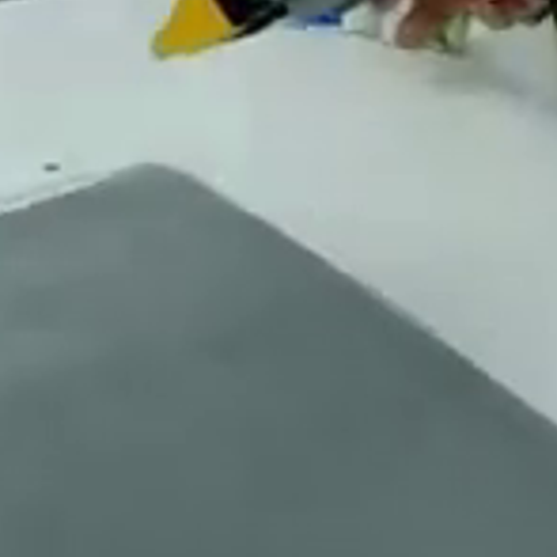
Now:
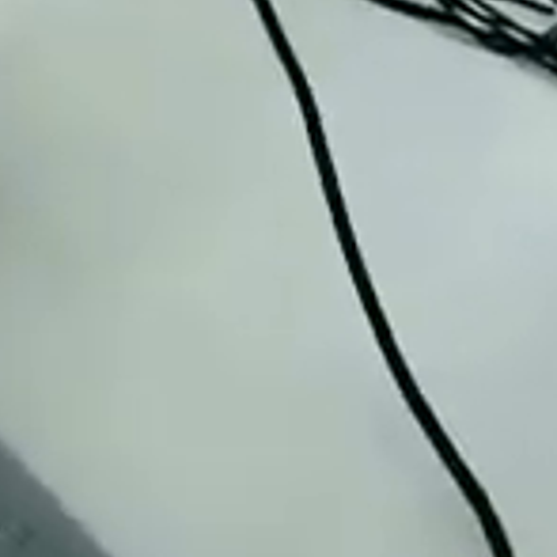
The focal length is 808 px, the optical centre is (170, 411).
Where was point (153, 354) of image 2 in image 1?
out of view
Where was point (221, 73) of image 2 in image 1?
out of view
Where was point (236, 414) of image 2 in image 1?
out of view
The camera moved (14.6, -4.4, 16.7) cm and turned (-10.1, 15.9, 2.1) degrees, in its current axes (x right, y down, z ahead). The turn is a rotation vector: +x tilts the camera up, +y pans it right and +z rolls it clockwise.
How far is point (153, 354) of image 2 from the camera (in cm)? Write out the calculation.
In image 1: out of view, so can't triangulate
Estimated depth: about 19.6 cm
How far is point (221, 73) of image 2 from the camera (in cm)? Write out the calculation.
In image 1: out of view, so can't triangulate
Estimated depth: about 31.0 cm
